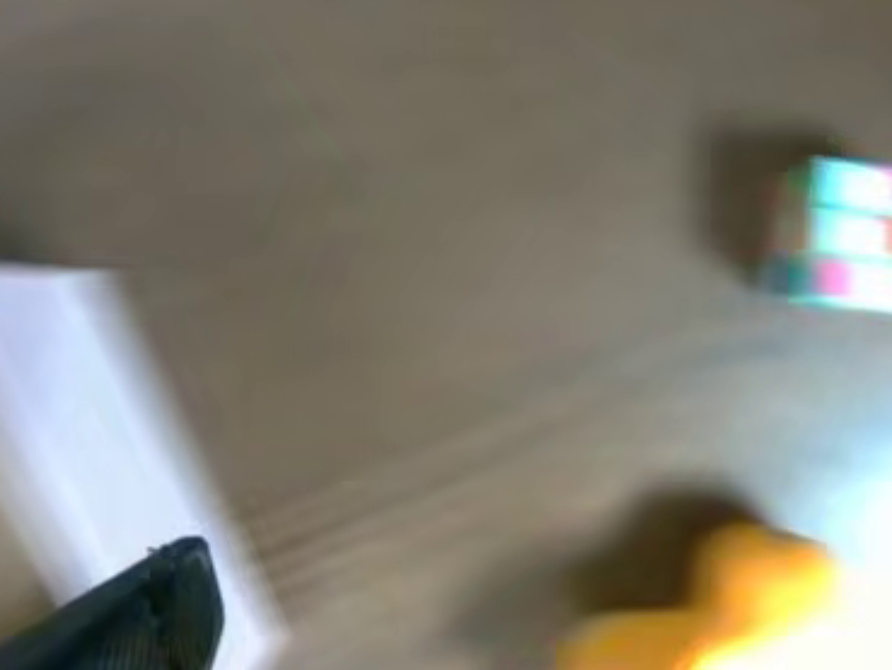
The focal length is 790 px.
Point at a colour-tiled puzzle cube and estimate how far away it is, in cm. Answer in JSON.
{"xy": [876, 226], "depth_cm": 30.6}
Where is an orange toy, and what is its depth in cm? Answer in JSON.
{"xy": [726, 661], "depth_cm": 29.8}
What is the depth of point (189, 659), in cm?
8.9
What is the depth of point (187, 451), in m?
0.348
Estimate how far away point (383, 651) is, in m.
0.352
